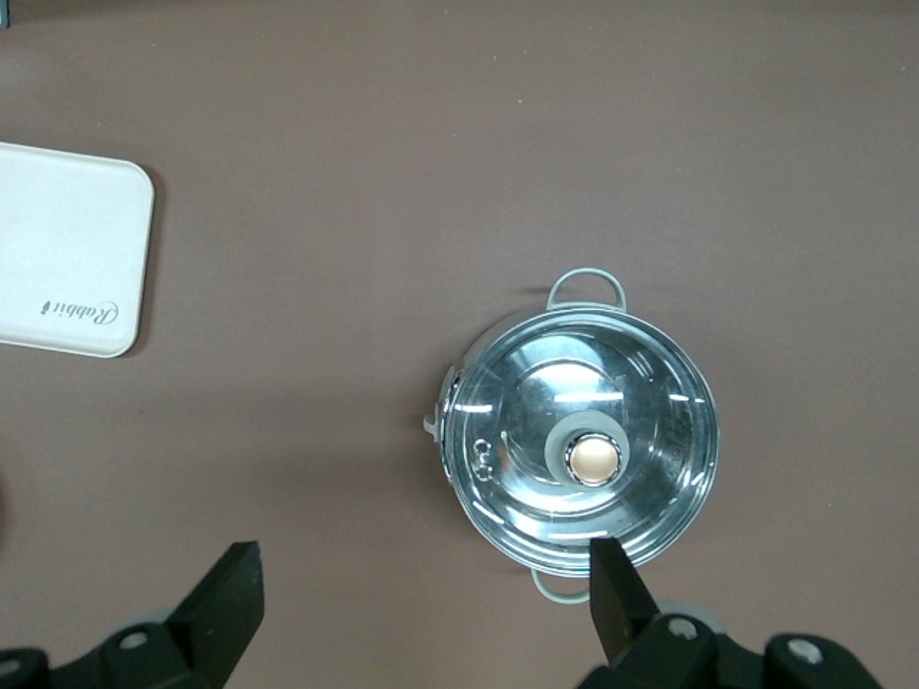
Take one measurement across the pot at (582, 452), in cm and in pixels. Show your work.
Actual span ≈ 24.5 cm
Edge pixels: (479, 530), (677, 344)
Apparent span = √((677 − 479)² + (530 − 344)²) = 272 px
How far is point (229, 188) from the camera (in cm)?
61.5
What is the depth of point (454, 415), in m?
0.513
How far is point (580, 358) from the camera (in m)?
0.576
